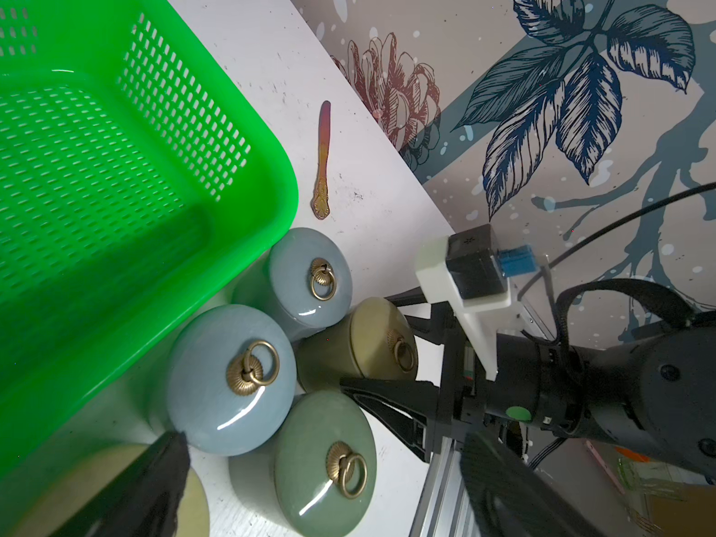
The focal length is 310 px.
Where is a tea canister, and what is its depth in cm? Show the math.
Location: (306, 480)
Endpoints: (279, 430), (359, 521)
Apparent size = √((359 - 279)² + (521 - 430)²) = 121 px
Real size ≈ 7.3 cm
Depth = focal length × real size / apparent size = 310 × 7.3 / 121 = 18.7 cm
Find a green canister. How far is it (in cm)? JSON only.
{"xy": [367, 346], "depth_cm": 24.1}
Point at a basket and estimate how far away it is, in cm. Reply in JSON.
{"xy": [96, 181], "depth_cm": 25.5}
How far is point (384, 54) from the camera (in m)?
0.599
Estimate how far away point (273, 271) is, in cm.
22.7
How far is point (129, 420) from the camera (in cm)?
21.3
